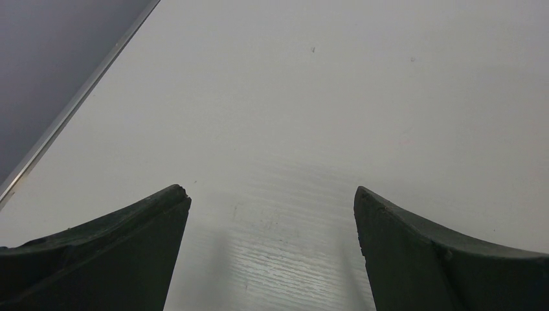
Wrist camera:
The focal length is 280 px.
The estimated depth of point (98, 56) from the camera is 32 centimeters.
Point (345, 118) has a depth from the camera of 23 centimeters.
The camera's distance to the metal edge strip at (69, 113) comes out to 26 centimeters.
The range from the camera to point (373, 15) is 29 centimeters.
